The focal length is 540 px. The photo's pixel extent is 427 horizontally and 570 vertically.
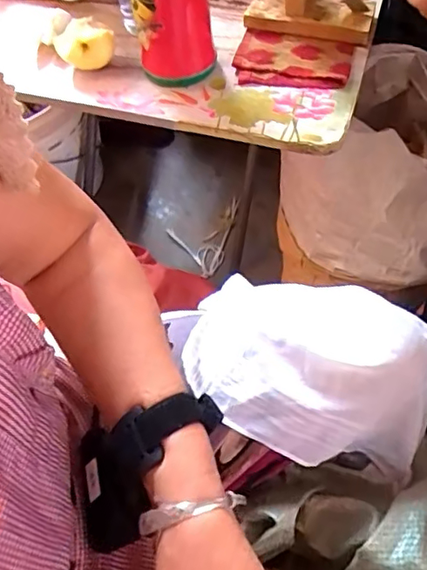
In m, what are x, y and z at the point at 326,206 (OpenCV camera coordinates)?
(0.152, -0.107, 0.714)

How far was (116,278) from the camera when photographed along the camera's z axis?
37.4cm

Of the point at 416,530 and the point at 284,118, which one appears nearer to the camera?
the point at 416,530

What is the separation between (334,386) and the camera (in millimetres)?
432

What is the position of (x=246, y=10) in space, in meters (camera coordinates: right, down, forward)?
(0.040, -0.337, 0.625)

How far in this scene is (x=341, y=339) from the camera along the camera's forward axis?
428mm

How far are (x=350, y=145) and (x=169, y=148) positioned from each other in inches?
23.85

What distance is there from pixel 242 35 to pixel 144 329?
1.358ft

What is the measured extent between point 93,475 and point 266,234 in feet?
2.639

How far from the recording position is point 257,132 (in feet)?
1.739

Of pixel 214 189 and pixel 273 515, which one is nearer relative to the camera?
pixel 273 515

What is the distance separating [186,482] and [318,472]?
0.229 m

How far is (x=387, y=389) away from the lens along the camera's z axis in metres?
0.432

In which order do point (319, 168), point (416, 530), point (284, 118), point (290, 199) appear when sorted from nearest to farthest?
1. point (416, 530)
2. point (284, 118)
3. point (319, 168)
4. point (290, 199)

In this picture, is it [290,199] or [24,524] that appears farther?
[290,199]

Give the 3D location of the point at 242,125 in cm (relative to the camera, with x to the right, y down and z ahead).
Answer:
(3.0, -16.4, 53.8)

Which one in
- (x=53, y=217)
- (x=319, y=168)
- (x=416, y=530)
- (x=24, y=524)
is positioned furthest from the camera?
(x=319, y=168)

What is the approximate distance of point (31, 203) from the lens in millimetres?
328

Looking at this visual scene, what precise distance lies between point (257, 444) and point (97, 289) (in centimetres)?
18.5

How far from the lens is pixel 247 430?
0.441m

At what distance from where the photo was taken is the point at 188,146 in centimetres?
116.5

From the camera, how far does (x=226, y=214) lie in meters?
1.087

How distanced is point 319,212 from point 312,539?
40.5cm
